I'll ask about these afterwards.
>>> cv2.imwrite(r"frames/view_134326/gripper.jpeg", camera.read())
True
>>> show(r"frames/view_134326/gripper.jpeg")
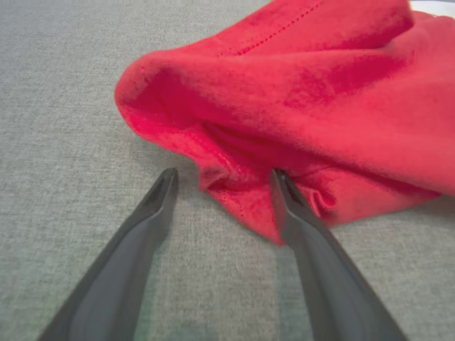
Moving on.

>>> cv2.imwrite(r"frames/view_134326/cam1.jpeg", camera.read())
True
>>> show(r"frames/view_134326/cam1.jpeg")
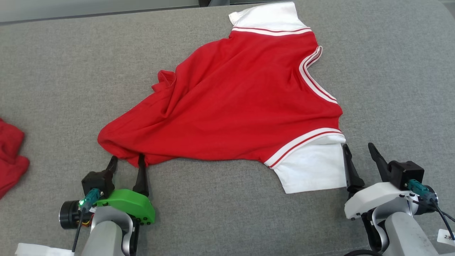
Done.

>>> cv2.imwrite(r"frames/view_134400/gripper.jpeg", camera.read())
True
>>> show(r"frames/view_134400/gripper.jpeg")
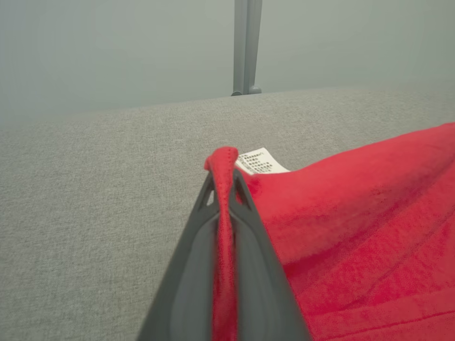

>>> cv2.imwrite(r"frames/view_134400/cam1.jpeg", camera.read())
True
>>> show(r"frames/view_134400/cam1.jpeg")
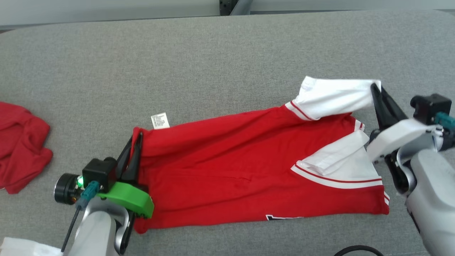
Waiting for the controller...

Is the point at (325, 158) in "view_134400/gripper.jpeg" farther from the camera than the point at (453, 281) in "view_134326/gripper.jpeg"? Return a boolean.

True

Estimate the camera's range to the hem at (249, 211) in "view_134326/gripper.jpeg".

~0.097m.

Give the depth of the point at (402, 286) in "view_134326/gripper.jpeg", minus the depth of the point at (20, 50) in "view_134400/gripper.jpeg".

-0.358m.

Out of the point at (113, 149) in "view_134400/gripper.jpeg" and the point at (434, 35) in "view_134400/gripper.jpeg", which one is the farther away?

The point at (434, 35) in "view_134400/gripper.jpeg".

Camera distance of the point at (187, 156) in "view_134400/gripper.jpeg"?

~0.234m.

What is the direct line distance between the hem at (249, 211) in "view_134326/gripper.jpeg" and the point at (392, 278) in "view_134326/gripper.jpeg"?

~0.061m.

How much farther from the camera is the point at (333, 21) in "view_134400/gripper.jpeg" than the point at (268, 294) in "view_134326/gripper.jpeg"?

0.528m.

